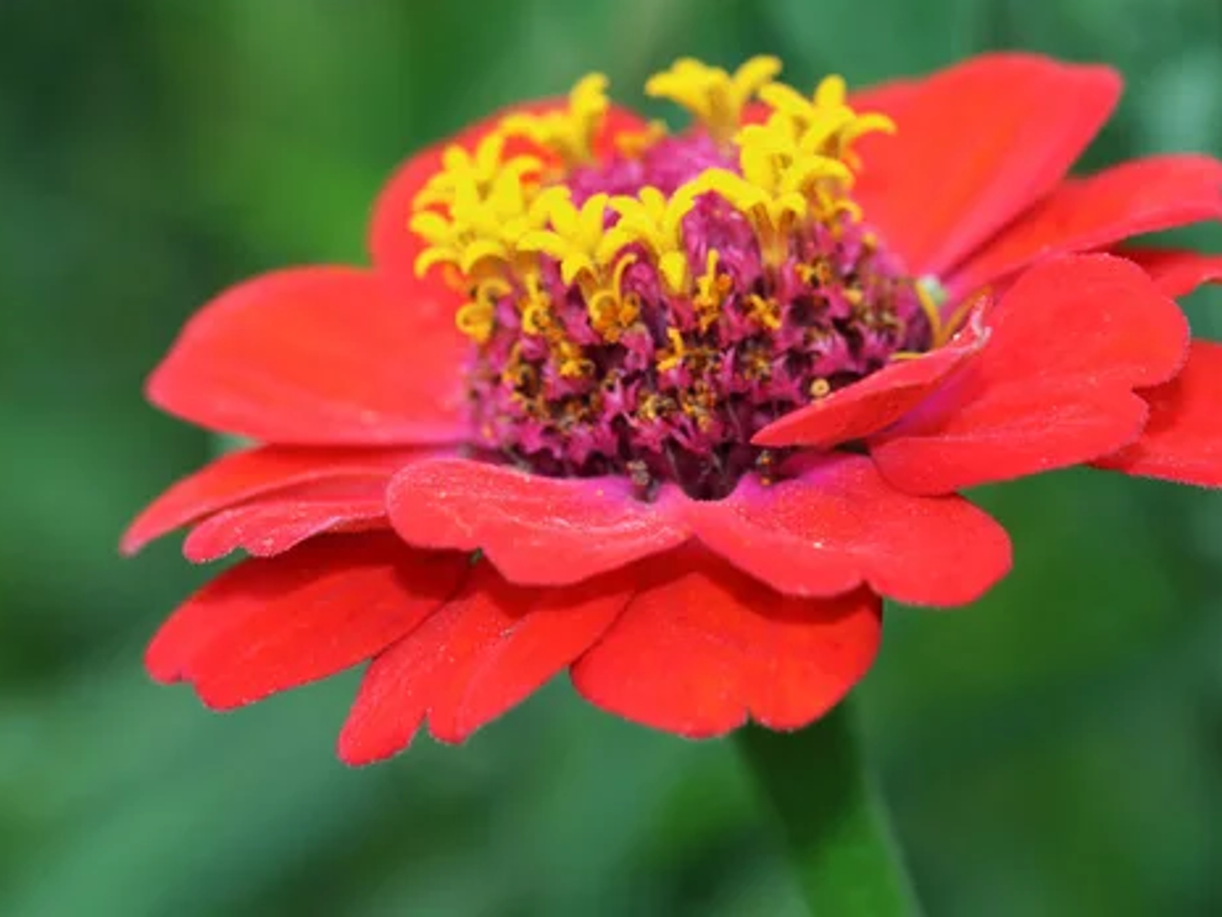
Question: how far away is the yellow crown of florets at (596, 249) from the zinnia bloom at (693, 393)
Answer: Between the zinnia bloom at (693, 393) and the yellow crown of florets at (596, 249), the distance is 0.8 centimetres.

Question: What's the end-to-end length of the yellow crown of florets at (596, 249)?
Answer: In the real world, the longest dimension of the yellow crown of florets at (596, 249) is about 2.4 centimetres.

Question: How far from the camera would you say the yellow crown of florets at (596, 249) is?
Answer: Looking through the camera, the yellow crown of florets at (596, 249) is about 13.5 centimetres away.

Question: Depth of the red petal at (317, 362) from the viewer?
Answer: From where the picture was taken, the red petal at (317, 362) is about 14.8 centimetres away.

